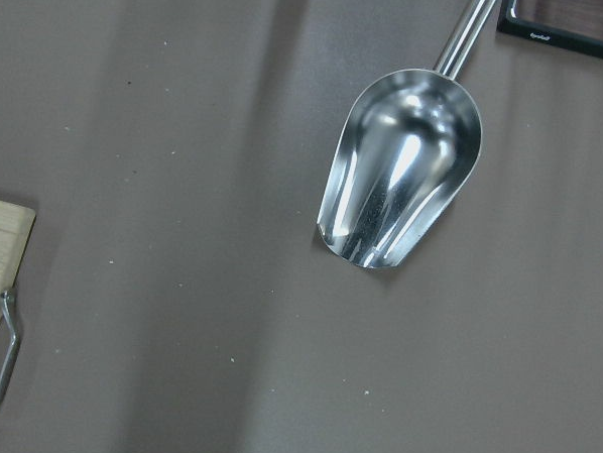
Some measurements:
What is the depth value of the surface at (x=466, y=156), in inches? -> It's about 13.3 inches away.
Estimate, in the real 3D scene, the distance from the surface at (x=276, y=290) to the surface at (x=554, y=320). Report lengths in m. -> The distance is about 0.216 metres.
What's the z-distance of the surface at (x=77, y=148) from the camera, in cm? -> 36.9 centimetres or so.
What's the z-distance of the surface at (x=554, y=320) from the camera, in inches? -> Estimated at 14.0 inches.
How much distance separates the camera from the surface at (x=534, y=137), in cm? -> It's roughly 37.5 centimetres from the lens.
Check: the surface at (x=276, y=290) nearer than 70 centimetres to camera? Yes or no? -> Yes.
